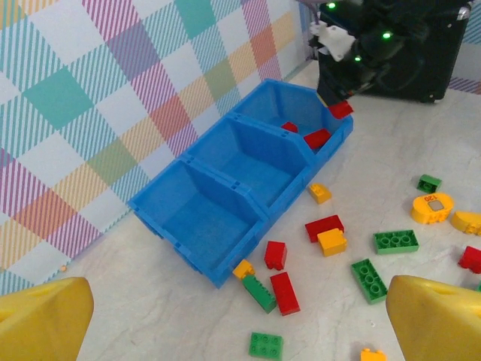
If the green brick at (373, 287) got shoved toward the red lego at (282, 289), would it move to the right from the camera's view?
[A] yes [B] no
[B] no
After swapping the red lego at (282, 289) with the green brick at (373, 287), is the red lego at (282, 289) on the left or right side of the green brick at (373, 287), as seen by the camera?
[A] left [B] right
[B] right
